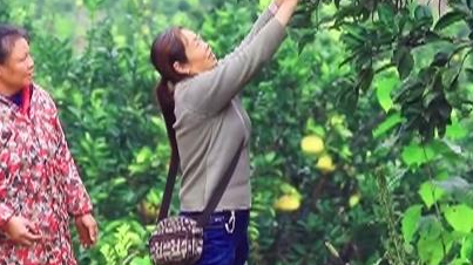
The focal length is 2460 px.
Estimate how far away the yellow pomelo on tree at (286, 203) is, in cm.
1152.0
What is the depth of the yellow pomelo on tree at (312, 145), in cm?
1163.8
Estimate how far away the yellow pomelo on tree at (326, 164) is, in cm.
1173.9
